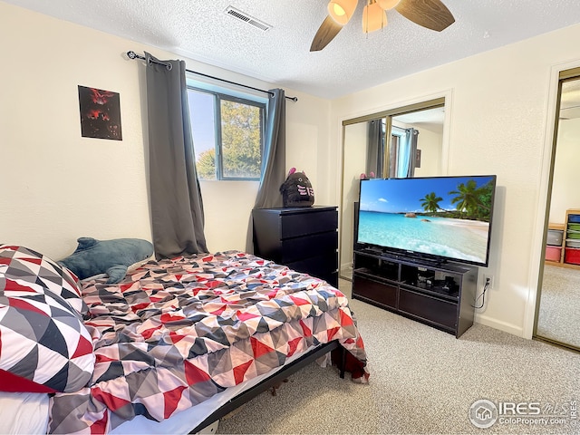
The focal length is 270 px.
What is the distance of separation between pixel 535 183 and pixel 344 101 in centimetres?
222

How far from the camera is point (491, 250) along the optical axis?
237cm

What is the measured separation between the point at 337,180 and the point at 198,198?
1.96 metres

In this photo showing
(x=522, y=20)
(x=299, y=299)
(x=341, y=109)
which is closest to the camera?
(x=299, y=299)

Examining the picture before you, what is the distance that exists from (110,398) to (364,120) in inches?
135

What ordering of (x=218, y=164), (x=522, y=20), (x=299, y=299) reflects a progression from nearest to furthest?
(x=299, y=299) < (x=522, y=20) < (x=218, y=164)

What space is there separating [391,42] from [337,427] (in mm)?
2670

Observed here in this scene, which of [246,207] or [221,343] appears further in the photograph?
[246,207]

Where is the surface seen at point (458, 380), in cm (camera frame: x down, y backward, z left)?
(105, -173, -109)

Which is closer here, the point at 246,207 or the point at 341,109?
the point at 246,207

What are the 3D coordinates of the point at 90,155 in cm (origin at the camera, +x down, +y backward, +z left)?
(-48, -206, 153)

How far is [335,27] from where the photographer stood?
1677mm

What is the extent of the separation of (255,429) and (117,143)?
2225 millimetres

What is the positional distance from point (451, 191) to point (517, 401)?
4.88ft

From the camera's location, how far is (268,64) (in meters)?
2.59

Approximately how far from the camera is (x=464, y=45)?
7.26 ft

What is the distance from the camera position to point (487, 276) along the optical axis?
241cm

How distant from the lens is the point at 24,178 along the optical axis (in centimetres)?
182

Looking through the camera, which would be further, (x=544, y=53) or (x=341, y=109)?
(x=341, y=109)

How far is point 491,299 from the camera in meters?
2.39

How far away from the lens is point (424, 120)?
292 centimetres

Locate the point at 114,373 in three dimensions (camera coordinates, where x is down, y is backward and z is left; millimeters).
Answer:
(542, -930, 608)

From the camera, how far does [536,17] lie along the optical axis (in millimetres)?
1834
